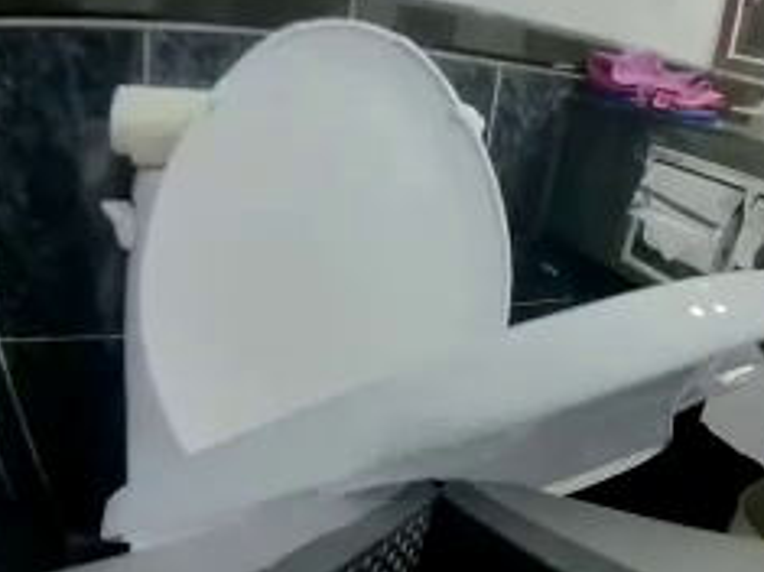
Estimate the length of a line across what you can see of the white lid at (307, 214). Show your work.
Physical size ≈ 33.2 cm
Edge pixels: (137, 281), (482, 146)
Size in the image = √((482 - 137)² + (281 - 146)²) = 370 px
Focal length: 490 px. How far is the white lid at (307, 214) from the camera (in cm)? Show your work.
Distance from the camera = focal length · physical size / size in the image = 490 · 33.2 / 370 = 44.0 cm
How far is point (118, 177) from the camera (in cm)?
52.8
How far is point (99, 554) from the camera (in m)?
0.673
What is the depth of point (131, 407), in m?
0.474
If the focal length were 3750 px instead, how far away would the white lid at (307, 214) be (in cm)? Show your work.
Distance from the camera = focal length · physical size / size in the image = 3750 · 33.2 / 370 = 336.5 cm
